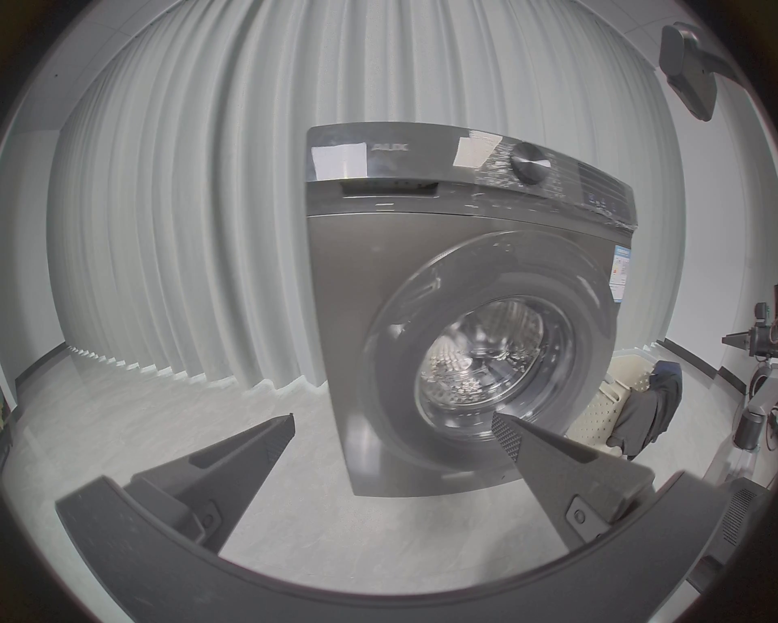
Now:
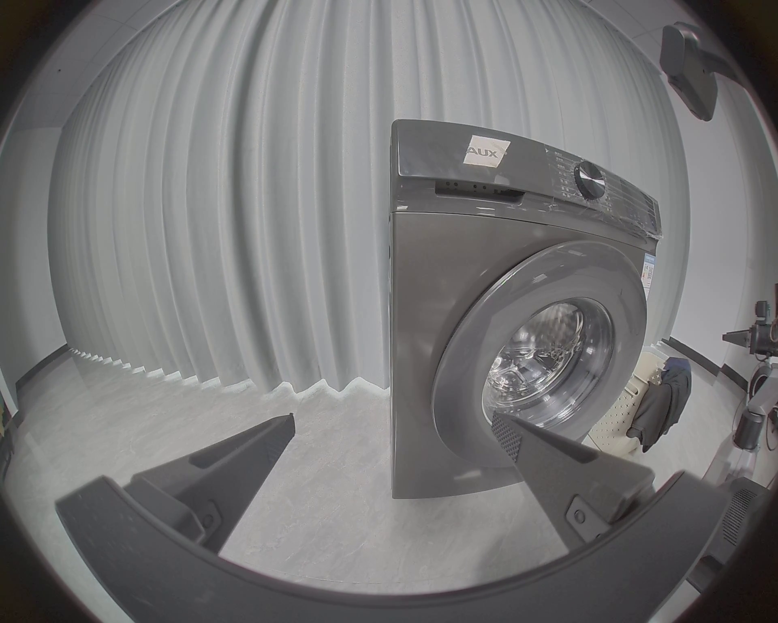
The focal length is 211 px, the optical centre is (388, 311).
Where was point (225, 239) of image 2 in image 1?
[206, 242]
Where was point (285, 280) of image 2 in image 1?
[261, 280]
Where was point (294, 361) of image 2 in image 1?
[273, 359]
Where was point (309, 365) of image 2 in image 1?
[288, 362]
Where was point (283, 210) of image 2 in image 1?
[258, 213]
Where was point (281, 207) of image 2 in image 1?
[256, 210]
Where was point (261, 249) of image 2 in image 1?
[239, 251]
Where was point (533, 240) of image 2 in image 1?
[456, 233]
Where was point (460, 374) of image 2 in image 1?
[382, 373]
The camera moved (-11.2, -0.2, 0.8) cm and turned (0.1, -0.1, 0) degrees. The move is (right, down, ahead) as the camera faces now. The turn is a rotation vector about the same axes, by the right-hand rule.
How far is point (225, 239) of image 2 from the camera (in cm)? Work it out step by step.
Match in image 1: (206, 242)
Lens distortion: too large to triangulate
Estimated depth: about 66.5 cm
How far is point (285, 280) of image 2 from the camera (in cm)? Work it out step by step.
Match in image 1: (261, 280)
Lens distortion: too large to triangulate
Estimated depth: about 77.9 cm
